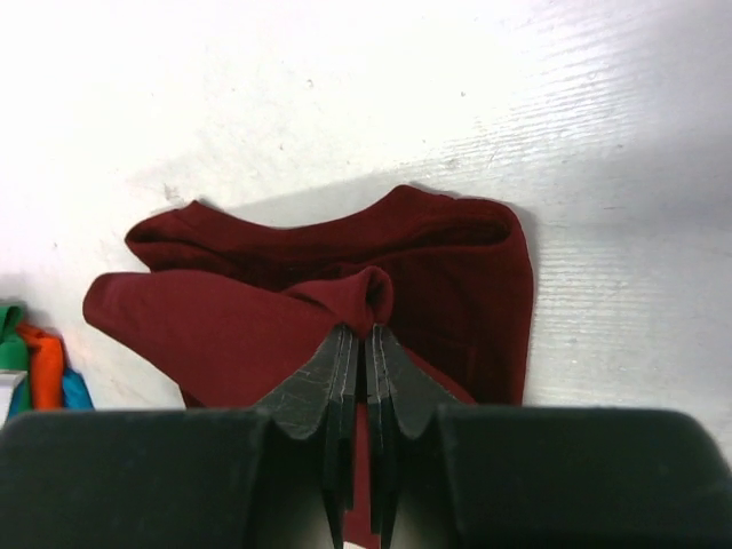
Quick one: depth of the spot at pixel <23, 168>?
399 millimetres.
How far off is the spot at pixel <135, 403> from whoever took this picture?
440 millimetres.
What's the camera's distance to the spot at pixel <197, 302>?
270 millimetres.
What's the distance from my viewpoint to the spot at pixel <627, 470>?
30 millimetres.
